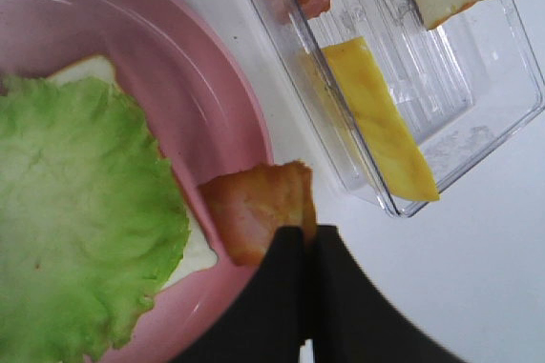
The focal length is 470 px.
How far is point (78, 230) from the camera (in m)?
0.192
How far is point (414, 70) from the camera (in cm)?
30.5
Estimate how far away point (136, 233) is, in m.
0.201
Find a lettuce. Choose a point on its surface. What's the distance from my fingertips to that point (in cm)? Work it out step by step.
Where the fingertips would meet: at (303, 259), depth ≈ 12.1 cm
Lettuce: at (87, 225), depth ≈ 19.3 cm
Forward = object depth - fingertip depth = 19.3 - 12.1 = 7.2 cm
Right of the fingertips ≈ -8.8 cm
Down from the fingertips ≈ 0.5 cm
Straight-line distance = sqrt(forward^2 + right^2 + down^2) = sqrt(7.2^2 + (-8.8)^2 + 0.5^2) = 11.4 cm
